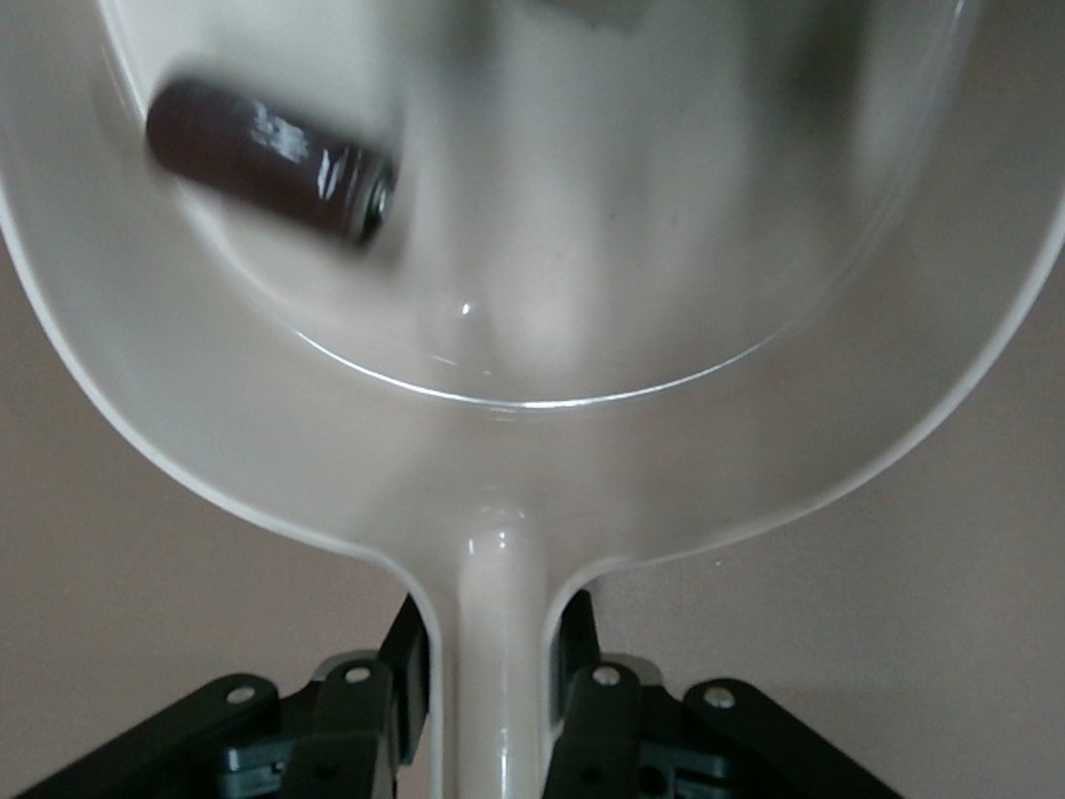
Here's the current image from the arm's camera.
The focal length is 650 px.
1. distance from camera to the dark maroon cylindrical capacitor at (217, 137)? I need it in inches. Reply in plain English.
Measured from the camera, the dark maroon cylindrical capacitor at (217, 137) is 6.1 in away.
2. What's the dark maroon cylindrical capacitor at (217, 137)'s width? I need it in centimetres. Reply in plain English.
The width across the dark maroon cylindrical capacitor at (217, 137) works out to 2.4 cm.
